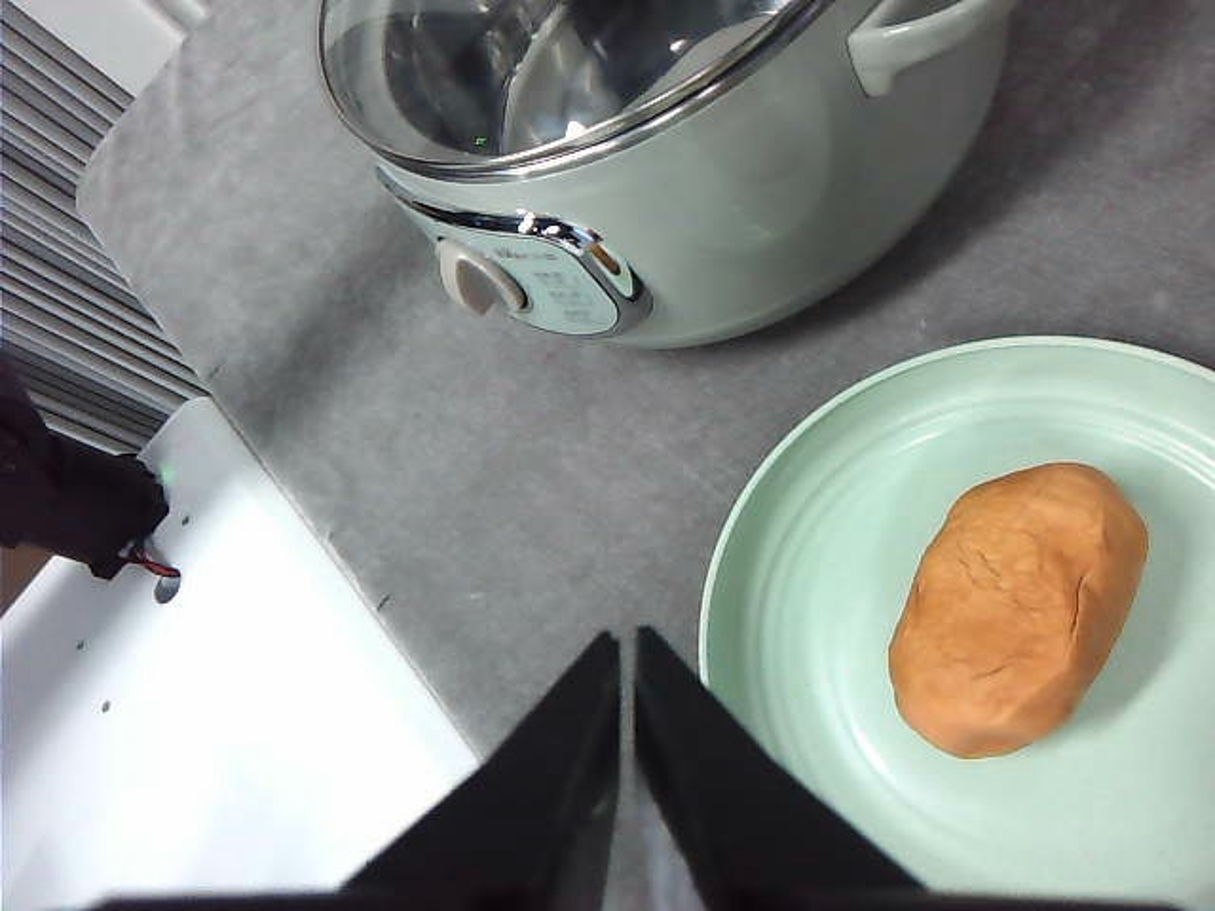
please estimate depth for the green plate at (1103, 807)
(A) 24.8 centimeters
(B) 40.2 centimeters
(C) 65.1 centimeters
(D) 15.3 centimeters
A
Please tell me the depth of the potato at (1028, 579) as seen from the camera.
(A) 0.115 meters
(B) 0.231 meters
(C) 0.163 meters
B
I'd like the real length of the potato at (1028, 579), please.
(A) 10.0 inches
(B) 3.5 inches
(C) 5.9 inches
B
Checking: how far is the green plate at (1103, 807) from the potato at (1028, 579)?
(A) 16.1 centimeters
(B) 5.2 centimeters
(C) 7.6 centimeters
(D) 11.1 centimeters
C
